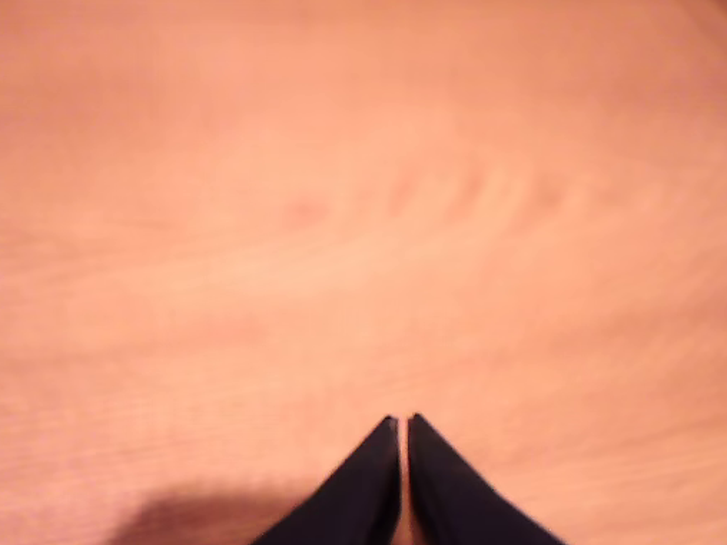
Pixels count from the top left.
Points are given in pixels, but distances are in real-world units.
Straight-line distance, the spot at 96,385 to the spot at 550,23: 10.6 inches.
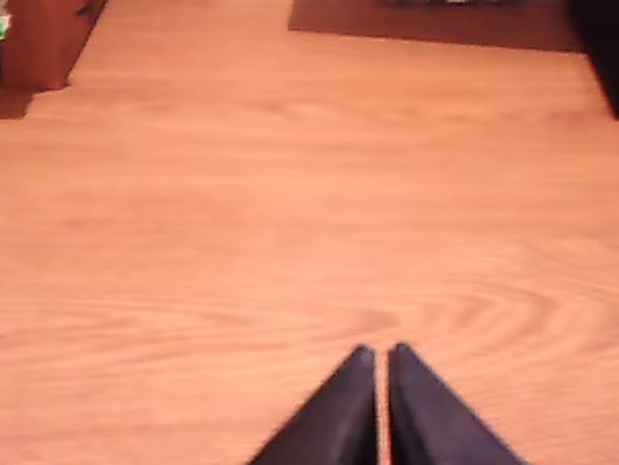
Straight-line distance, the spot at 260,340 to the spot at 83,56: 9.7 inches.
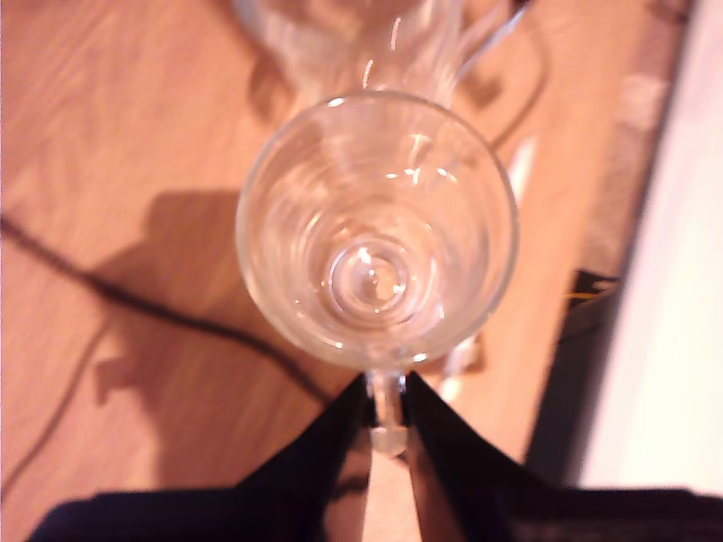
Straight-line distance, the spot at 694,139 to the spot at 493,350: 6.7 inches.
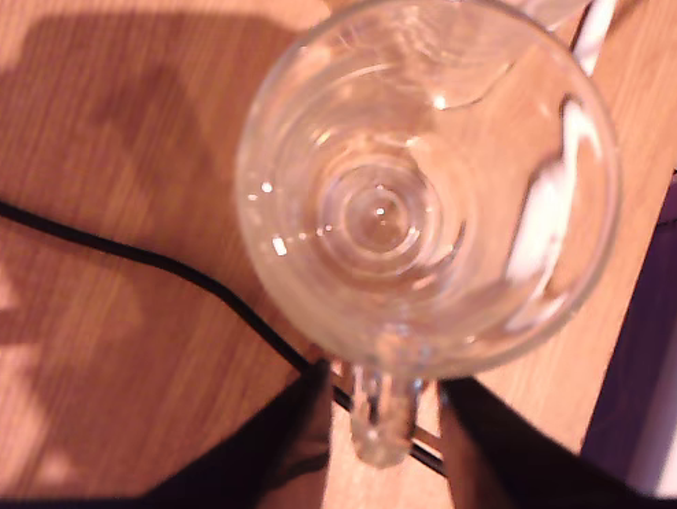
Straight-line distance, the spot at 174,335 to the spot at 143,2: 4.4 inches.
